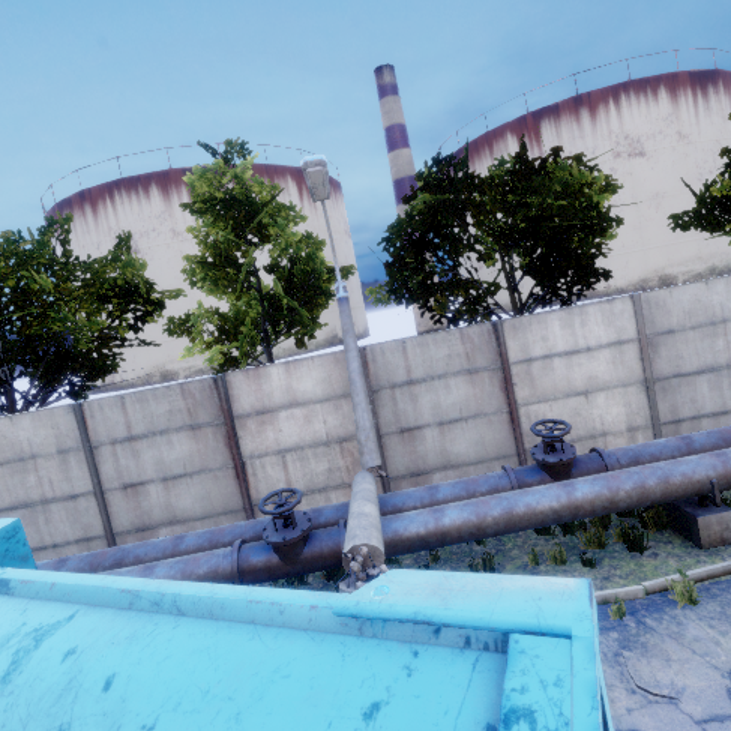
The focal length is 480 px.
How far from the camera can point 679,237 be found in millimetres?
69607

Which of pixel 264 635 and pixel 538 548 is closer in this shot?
pixel 264 635

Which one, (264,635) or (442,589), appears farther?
(264,635)

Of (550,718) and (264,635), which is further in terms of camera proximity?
(264,635)

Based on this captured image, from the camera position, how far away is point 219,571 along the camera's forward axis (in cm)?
724

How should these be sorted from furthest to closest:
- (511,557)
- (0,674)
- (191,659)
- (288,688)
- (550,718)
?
(511,557) > (0,674) > (191,659) > (288,688) > (550,718)

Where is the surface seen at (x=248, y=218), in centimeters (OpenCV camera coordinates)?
(-374, -476, 1522)

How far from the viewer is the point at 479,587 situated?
2.59 meters

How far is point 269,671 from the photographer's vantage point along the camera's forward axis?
8.54 feet

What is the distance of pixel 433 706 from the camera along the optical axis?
2.18 meters

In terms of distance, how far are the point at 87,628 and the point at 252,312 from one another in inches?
557

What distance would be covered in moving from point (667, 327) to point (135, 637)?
10562mm

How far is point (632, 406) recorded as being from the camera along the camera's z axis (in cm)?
1004

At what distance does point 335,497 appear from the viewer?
10.3 metres

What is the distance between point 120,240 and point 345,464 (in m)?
11.6

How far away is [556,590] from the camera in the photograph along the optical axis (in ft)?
7.99

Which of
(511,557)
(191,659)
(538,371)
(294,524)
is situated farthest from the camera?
(538,371)

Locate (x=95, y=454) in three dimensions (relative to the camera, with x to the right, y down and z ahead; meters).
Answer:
(-5.49, 1.77, 10.03)

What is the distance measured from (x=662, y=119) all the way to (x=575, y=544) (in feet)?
269

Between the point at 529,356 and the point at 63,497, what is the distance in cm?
1001

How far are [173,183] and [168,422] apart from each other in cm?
7033

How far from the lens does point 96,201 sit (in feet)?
234

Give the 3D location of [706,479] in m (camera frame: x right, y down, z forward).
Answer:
(5.03, 1.66, 7.09)
